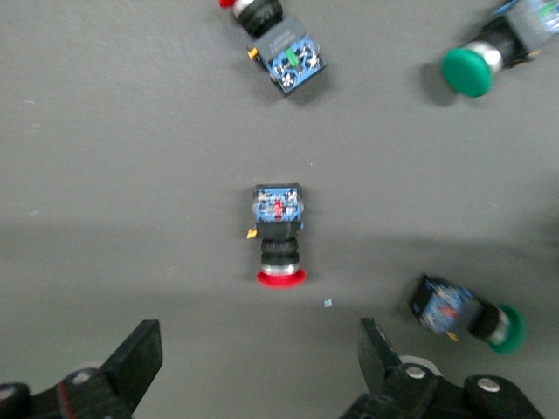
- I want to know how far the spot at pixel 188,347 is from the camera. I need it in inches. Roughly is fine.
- 12 inches
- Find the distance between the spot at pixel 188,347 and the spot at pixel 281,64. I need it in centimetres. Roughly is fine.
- 24 centimetres
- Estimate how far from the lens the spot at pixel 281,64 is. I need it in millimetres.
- 218 millimetres
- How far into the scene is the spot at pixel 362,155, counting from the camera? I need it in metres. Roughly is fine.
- 0.26 metres
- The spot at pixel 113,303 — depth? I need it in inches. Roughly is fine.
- 11 inches
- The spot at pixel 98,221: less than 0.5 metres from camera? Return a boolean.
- True
